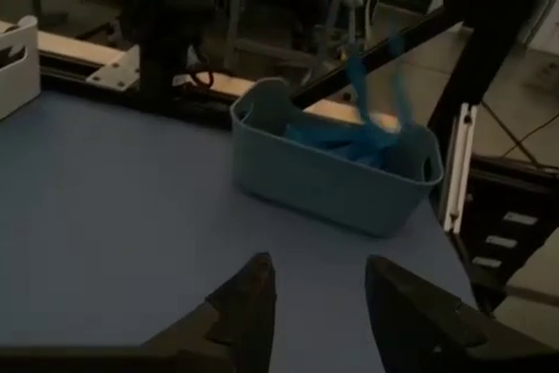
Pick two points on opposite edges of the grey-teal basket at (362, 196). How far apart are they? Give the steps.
True size ~ 18.1 cm
Edges: (233, 126), (428, 191)
Size in pixels = sqrt((428 - 233)**2 + (191 - 126)**2) = 206 px
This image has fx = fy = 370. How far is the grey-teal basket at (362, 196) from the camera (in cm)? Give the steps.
Distance = focal length * true size / size in pixels = 370 * 18.1 / 206 = 32.5 cm
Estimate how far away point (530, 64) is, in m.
4.886
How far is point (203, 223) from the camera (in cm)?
33.3
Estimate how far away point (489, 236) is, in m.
0.537
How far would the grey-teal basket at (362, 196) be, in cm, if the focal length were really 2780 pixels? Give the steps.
Distance = focal length * true size / size in pixels = 2780 * 18.1 / 206 = 244.3 cm
